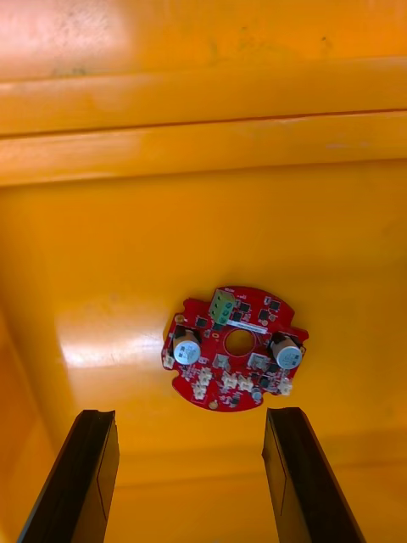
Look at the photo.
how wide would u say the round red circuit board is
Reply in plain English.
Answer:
About 8.3cm, judging by the image.
